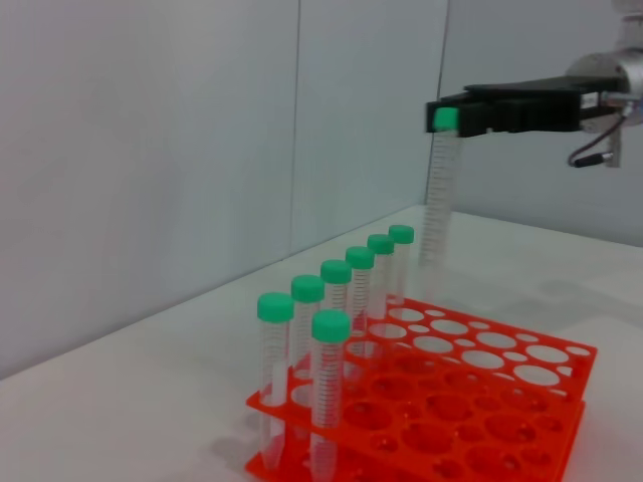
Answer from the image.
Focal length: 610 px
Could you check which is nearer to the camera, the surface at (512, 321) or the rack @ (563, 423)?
That's the rack @ (563, 423).

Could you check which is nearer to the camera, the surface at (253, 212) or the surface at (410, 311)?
That's the surface at (410, 311).

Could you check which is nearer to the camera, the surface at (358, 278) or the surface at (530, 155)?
That's the surface at (358, 278).

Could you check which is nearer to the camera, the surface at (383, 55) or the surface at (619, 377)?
That's the surface at (619, 377).

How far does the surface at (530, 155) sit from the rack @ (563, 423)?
It comes to 63.4 centimetres.

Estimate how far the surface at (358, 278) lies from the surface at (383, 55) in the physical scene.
It's about 47.4 centimetres.

